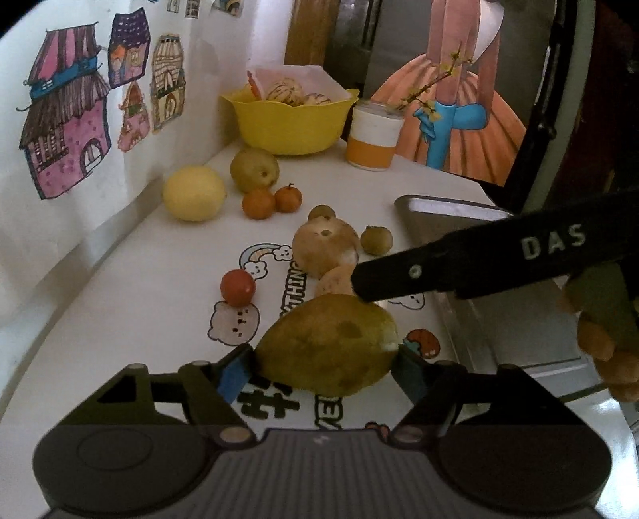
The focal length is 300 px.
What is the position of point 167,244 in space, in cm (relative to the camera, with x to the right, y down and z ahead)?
(-13.4, -2.8, 23.1)

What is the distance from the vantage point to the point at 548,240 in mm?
65

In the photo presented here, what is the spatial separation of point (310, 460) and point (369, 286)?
0.265 ft

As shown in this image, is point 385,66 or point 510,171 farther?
point 510,171

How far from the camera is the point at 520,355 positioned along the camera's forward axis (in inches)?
7.63

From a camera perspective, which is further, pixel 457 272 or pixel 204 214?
pixel 204 214

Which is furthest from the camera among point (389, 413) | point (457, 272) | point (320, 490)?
point (389, 413)

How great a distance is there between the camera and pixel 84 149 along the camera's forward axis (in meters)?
0.138

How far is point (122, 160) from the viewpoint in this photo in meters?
0.181

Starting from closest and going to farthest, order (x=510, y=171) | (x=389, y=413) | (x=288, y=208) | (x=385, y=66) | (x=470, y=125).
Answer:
(x=389, y=413) < (x=288, y=208) < (x=385, y=66) < (x=470, y=125) < (x=510, y=171)

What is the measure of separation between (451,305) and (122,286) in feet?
0.852

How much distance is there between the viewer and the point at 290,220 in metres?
0.290

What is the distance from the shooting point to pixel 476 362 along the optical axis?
0.186 m

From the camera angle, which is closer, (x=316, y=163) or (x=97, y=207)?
(x=97, y=207)

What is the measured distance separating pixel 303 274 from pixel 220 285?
65mm

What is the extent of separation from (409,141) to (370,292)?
0.809 m

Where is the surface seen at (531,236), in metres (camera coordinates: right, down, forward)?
(0.060, -0.012, 0.069)

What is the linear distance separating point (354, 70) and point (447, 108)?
0.970 ft

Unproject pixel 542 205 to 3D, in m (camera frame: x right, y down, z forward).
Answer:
(0.812, -0.265, 0.845)

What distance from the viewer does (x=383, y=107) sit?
388mm

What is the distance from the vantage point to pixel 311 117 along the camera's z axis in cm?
35.8

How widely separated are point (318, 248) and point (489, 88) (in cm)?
88.3

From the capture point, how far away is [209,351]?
0.163 metres
